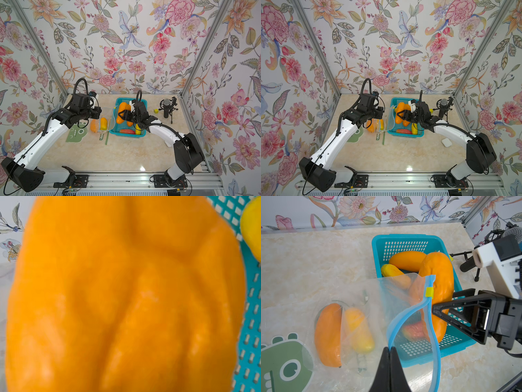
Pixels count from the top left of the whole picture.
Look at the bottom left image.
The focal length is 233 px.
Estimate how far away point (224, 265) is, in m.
0.07
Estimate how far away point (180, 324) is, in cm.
6.2
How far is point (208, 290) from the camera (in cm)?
6.5
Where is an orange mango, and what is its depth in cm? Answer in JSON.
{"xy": [124, 317], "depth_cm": 5.9}
